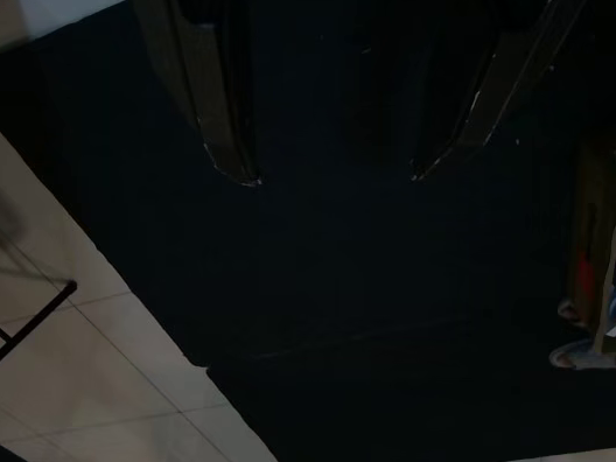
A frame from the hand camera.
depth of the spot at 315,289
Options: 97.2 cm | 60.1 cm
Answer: 97.2 cm
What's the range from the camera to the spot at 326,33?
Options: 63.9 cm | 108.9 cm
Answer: 63.9 cm
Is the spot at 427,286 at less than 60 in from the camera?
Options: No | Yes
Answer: Yes
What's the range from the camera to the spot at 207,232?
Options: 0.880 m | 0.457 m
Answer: 0.880 m
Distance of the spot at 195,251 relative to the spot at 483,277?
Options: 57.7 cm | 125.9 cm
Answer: 57.7 cm
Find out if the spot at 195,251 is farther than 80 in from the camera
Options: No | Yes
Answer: No
